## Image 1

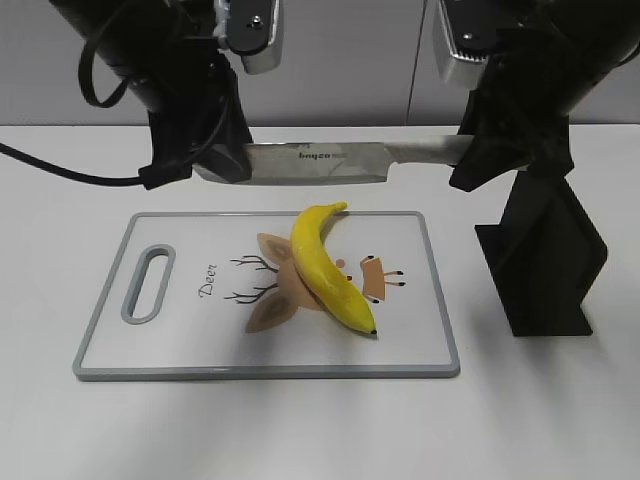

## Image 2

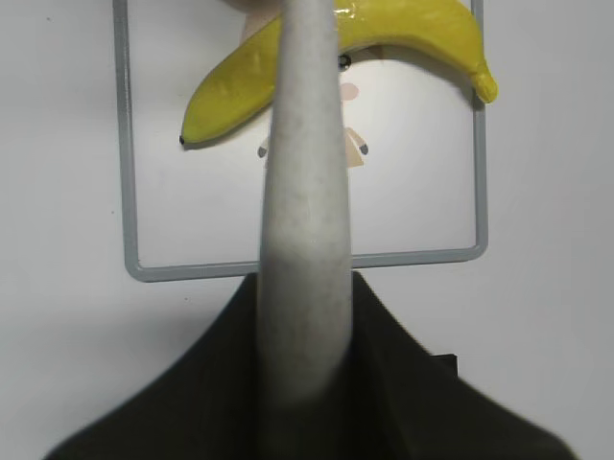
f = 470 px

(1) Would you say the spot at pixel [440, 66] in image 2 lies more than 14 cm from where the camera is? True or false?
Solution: true
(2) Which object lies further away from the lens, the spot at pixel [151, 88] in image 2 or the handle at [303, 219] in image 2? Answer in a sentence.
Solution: The spot at pixel [151, 88] in image 2 is the farther one.
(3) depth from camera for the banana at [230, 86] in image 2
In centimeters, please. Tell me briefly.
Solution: Close to 24.8 cm.
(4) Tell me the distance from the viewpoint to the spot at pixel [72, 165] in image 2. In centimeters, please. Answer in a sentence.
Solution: I'd say 27.5 cm.
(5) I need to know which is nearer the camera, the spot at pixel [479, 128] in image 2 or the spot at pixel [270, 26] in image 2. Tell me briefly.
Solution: Closer: the spot at pixel [270, 26] in image 2
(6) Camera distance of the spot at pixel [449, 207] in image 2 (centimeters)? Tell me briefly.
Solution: Around 29.5 cm.
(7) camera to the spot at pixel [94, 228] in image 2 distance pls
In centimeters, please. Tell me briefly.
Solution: Looks like 27.8 cm.
